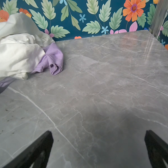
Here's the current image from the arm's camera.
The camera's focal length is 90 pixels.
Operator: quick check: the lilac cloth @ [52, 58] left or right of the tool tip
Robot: The lilac cloth @ [52, 58]? left.
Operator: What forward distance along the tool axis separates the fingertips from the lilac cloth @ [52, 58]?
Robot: Around 203 millimetres to go.
